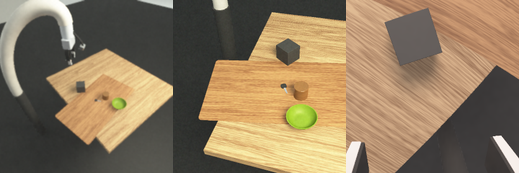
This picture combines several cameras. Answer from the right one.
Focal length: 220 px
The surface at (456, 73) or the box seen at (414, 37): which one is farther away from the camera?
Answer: The surface at (456, 73).
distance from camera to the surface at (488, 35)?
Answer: About 0.387 meters.
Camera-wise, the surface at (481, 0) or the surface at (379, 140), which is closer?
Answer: The surface at (481, 0).
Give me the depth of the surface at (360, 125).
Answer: About 0.426 meters.
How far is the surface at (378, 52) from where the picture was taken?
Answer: About 0.380 meters.
